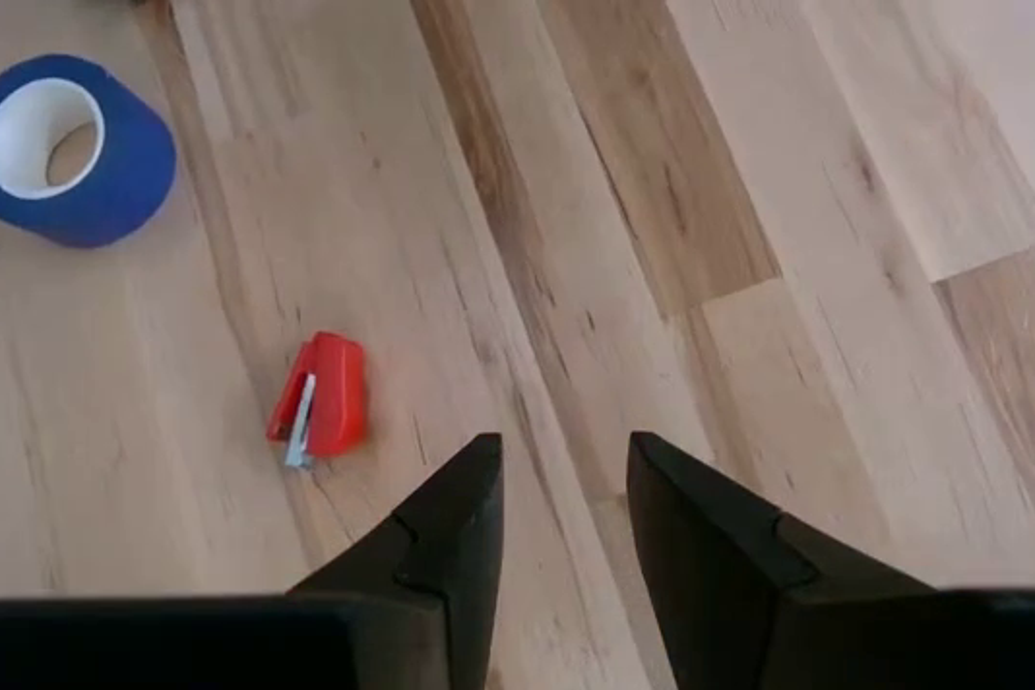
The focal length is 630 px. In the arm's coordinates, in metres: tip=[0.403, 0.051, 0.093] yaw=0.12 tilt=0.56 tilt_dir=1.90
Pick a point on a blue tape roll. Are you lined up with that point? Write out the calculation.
Blue tape roll: pixel (57, 94)
Where the gripper would land: (584, 462)
Gap right in the image ≈ -0.182 m
Gap up in the image ≈ 0.126 m
Image right, in the arm's axes = (cos(yaw), sin(yaw)) = (cos(0.12), sin(0.12)) = (0.993, 0.120)
Image up, in the arm's axes = (-sin(yaw), cos(yaw)) = (-0.120, 0.993)
Move = gap right * image right + gap up * image up = -0.182 * (0.993, 0.120) + 0.126 * (-0.120, 0.993) = (-0.196, 0.103) m
New position = tip + move = (0.403, 0.051) + (-0.196, 0.103) = (0.207, 0.154) m
Distance to move = sqrt((-0.196)^2 + 0.103^2) = 0.221 m
Lined up (within 0.02 m)? 0.221 >= 0.02, so no
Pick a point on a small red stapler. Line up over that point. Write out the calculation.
Small red stapler: pixel (318, 413)
Where the gripper would land: (584, 462)
Gap right in the image ≈ -0.084 m
Gap up in the image ≈ 0.014 m
Image right, in the arm's axes = (cos(yaw), sin(yaw)) = (cos(0.12), sin(0.12)) = (0.993, 0.120)
Image up, in the arm's axes = (-sin(yaw), cos(yaw)) = (-0.120, 0.993)
Move = gap right * image right + gap up * image up = -0.084 * (0.993, 0.120) + 0.014 * (-0.120, 0.993) = (-0.085, 0.004) m
New position = tip + move = (0.403, 0.051) + (-0.085, 0.004) = (0.318, 0.055) m
Distance to move = sqrt((-0.085)^2 + 0.004^2) = 0.085 m
Lined up to begin with (within 0.02 m)? 0.085 >= 0.02, so no
